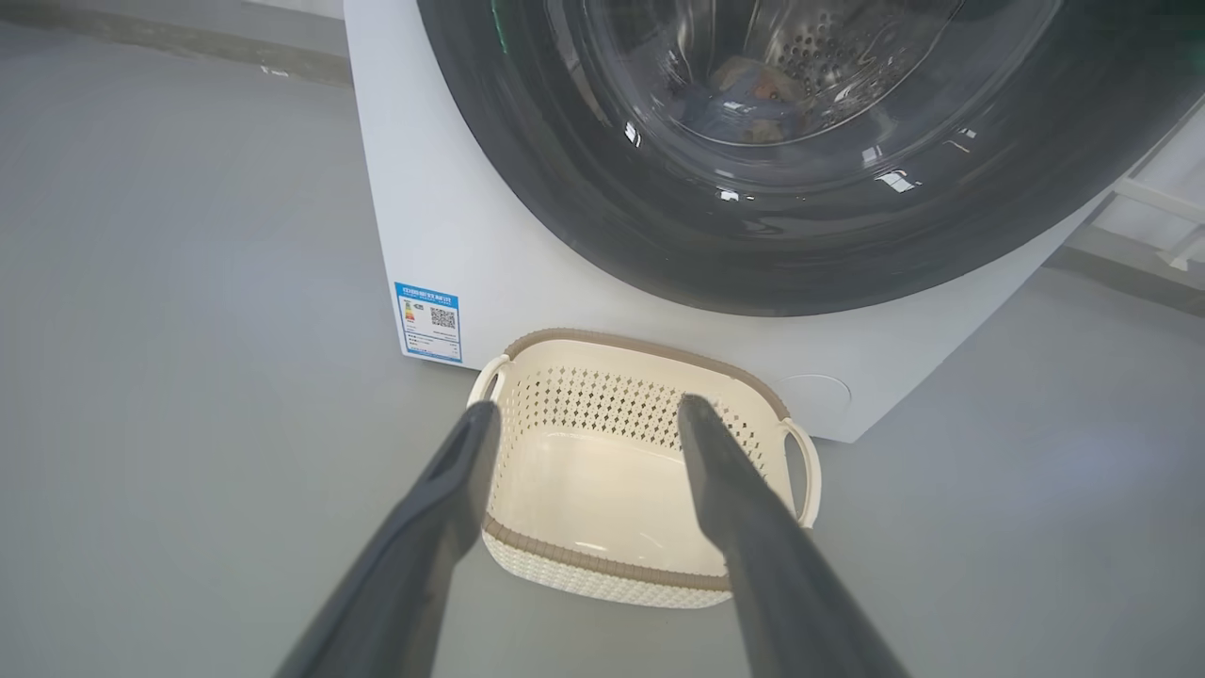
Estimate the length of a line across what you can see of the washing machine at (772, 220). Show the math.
Real size: about 57.9 cm
Opposite edges: (377, 220), (1083, 220)
Apparent size = 1083 - 377 = 706 px
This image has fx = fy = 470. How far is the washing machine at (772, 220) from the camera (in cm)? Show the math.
Distance = focal length * real size / apparent size = 470 * 57.9 / 706 = 38.5 cm
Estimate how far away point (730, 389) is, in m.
0.445
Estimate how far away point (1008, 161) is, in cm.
29.1
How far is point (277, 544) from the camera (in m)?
0.342
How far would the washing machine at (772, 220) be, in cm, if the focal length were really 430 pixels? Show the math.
Distance = focal length * real size / apparent size = 430 * 57.9 / 706 = 35.3 cm
